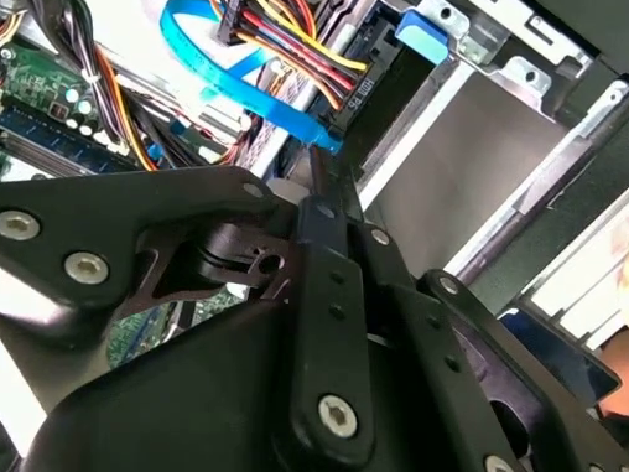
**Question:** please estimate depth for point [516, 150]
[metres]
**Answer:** Roughly 0.210 m.

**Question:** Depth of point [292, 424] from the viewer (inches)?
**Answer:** That's 2.6 in.

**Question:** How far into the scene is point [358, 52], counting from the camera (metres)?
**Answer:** Depth: 0.163 m.

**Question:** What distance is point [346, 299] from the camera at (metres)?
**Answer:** It's about 0.094 m away.

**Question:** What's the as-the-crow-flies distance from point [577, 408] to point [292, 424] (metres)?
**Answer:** About 0.067 m, straight-line.

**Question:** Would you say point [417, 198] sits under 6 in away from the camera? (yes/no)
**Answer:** no

